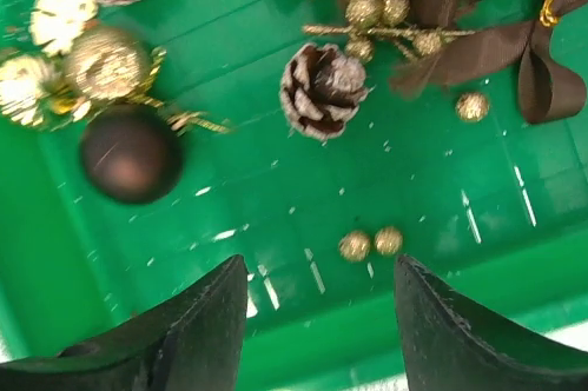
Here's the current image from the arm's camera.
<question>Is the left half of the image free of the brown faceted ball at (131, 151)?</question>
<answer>no</answer>
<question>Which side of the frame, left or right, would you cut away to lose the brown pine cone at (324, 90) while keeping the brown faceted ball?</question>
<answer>right</answer>
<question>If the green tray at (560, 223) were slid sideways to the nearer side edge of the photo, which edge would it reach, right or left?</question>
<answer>right</answer>
